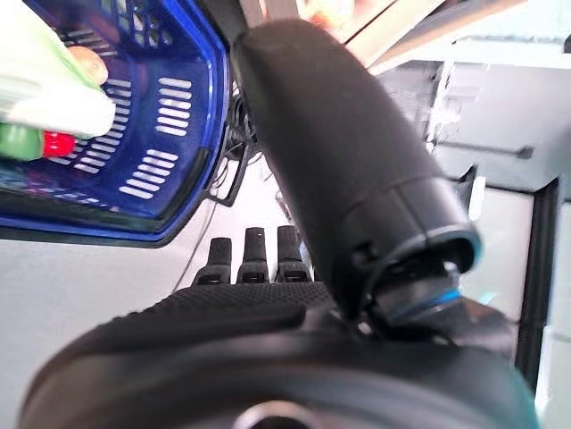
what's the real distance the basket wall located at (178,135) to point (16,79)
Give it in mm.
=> 197 millimetres.
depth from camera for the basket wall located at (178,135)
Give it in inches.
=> 17.5 inches.
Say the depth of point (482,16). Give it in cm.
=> 44.8 centimetres.
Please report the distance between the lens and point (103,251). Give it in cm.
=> 65.6 centimetres.
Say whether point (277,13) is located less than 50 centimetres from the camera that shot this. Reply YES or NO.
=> YES.
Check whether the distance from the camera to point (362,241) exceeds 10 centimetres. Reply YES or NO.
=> NO.
